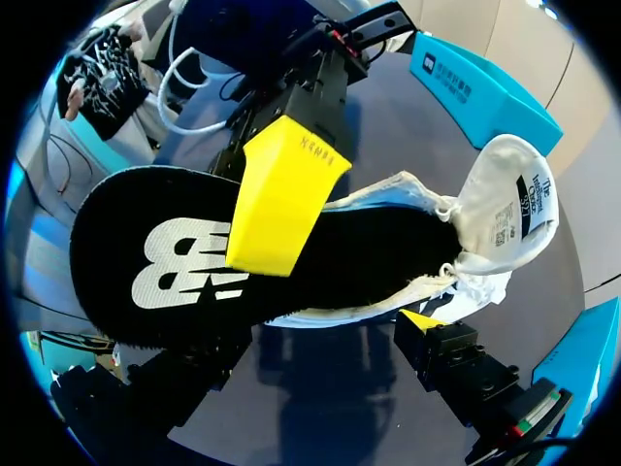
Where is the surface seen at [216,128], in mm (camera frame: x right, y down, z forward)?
(-205, -210, 310)

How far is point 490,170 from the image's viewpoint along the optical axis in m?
0.080

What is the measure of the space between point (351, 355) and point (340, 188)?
18.8 centimetres

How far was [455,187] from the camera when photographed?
245 mm

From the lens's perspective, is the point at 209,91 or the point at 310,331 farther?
the point at 209,91

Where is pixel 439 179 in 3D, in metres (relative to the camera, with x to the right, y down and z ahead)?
(0.164, -0.085, 0.250)

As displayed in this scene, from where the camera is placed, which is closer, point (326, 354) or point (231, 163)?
point (231, 163)

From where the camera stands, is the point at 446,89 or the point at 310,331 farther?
the point at 446,89

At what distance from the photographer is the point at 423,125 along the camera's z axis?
29.8cm

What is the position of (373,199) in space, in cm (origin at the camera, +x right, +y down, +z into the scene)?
(3.1, -2.5, 12.6)

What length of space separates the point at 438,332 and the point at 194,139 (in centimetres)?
44.6

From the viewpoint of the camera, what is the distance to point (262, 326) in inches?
7.33

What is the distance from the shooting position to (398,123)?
0.975ft

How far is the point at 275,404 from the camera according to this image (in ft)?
0.503

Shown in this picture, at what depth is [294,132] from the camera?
1.80 inches

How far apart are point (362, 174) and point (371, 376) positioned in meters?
0.236

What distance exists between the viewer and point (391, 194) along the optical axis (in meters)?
0.120

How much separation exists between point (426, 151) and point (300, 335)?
308 millimetres

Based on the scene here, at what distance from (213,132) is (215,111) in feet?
0.307

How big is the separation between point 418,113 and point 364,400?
0.463 m

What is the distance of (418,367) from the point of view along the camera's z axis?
0.068 meters

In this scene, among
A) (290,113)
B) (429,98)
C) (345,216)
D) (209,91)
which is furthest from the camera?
(209,91)

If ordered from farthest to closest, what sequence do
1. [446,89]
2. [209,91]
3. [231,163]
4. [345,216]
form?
[209,91]
[446,89]
[345,216]
[231,163]
